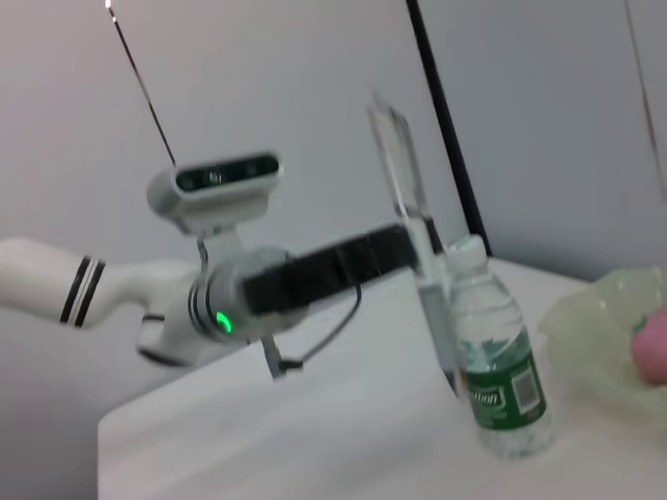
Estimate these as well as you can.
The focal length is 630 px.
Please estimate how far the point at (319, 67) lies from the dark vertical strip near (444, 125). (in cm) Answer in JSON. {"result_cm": 22.0}
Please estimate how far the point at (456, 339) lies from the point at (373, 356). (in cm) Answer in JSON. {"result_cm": 28.2}
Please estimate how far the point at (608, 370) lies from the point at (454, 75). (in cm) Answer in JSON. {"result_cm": 50.6}
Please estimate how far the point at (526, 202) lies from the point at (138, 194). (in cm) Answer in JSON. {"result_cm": 52.7}
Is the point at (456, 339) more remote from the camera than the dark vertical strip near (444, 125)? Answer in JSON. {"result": false}
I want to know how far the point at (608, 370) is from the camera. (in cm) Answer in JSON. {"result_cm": 56.7}
